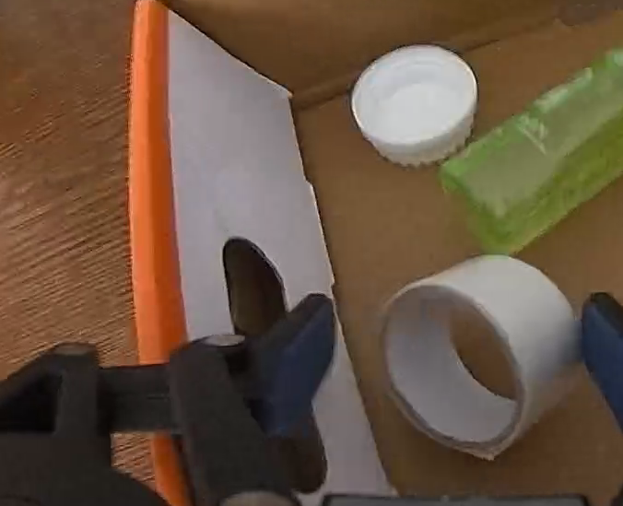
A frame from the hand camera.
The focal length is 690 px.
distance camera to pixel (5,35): 34.7 cm
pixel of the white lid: (414,103)
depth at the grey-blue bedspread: no grey-blue bedspread visible
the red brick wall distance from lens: can't see any red brick wall
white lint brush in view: false
